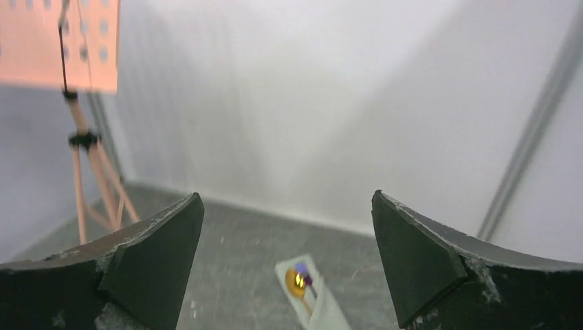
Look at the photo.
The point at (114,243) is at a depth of 0.084 m.
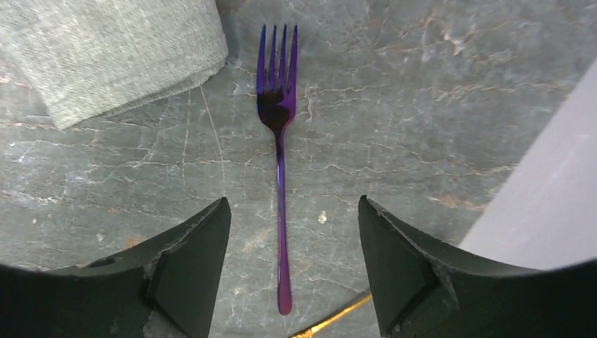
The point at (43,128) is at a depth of 0.153 m.
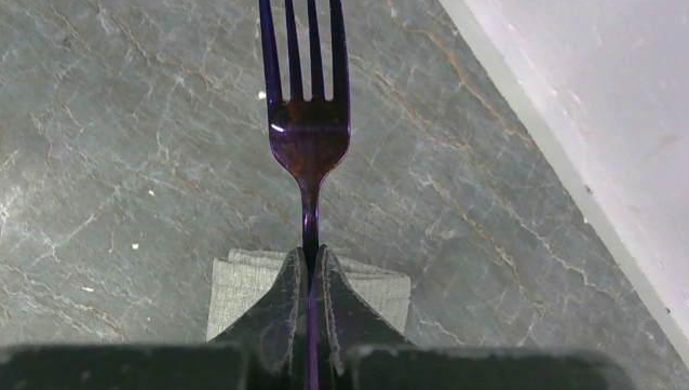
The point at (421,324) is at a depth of 0.255 m.
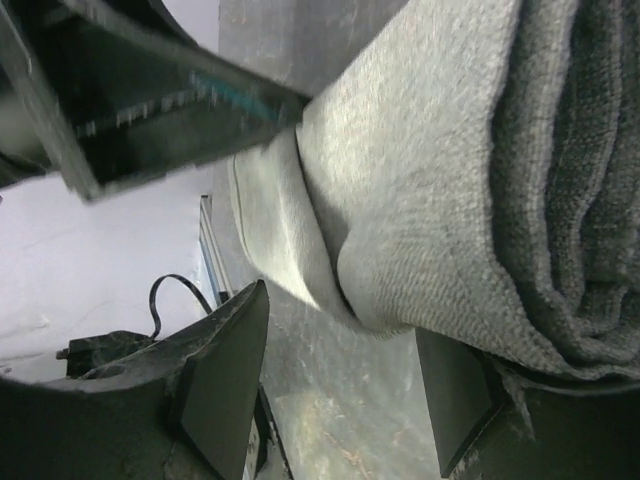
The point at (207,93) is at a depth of 0.161 m.
